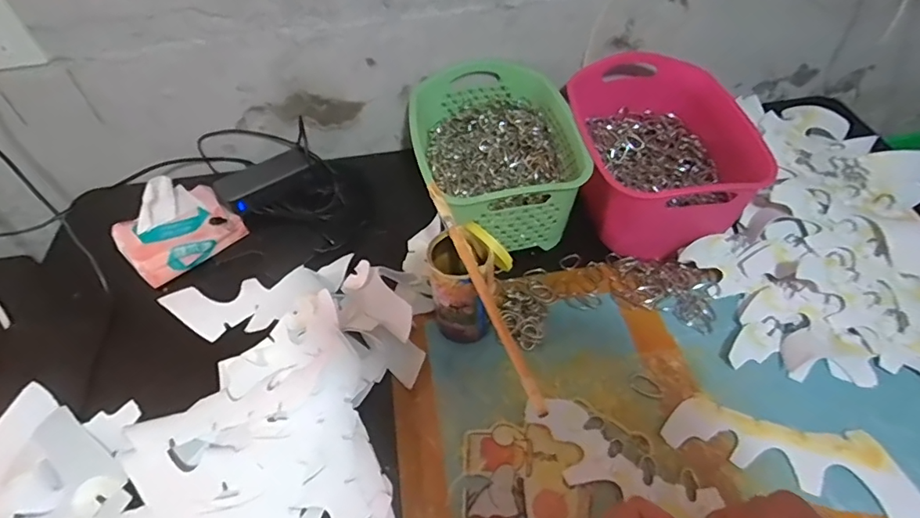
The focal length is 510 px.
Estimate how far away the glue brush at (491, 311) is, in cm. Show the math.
Opposite edges: (432, 182), (544, 416)
Real span across the view ≈ 23.4 cm
Apparent span = √((544 - 432)² + (416 - 182)²) = 259 px
Depth = focal length × real span / apparent span = 510 × 23.4 / 259 = 46.1 cm
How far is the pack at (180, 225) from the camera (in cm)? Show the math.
Opposite edges: (130, 264), (214, 191)
Real span across the view ≈ 14.0 cm
Apparent span = √((214 - 130)² + (264 - 191)²) = 111 px
Depth = focal length × real span / apparent span = 510 × 14.0 / 111 = 64.3 cm
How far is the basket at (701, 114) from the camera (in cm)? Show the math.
Opposite edges: (591, 158), (774, 158)
Real span across the view ≈ 23.6 cm
Apparent span = 774 - 591 = 183 px
Depth = focal length × real span / apparent span = 510 × 23.6 / 183 = 65.8 cm
